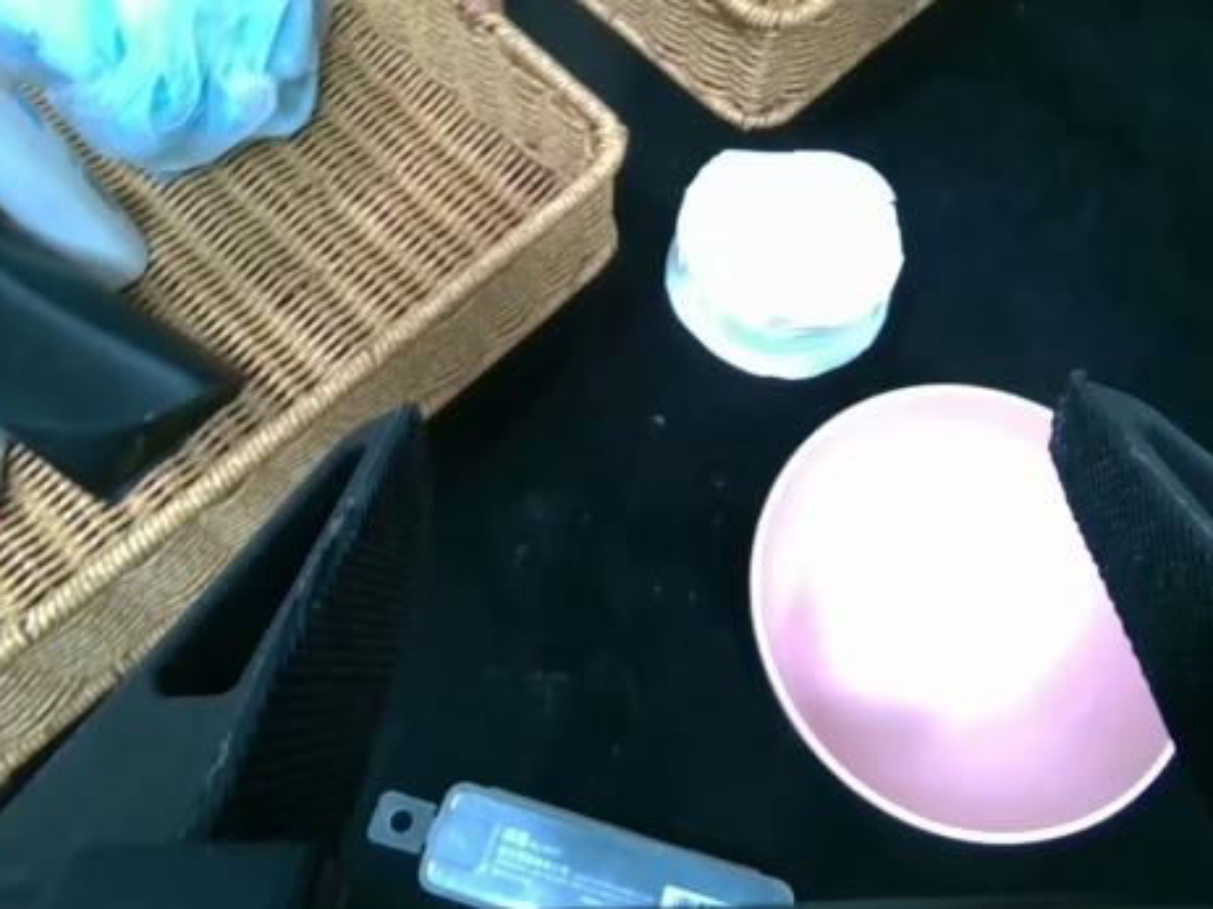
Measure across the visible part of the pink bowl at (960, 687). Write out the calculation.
Actual size ≈ 14.4 cm
Edges: (858, 407), (1019, 841)
Apparent size = √((1019 - 858)² + (841 - 407)²) = 463 px
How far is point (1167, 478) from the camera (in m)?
0.095
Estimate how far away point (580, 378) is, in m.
0.360
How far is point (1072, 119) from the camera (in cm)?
44.0
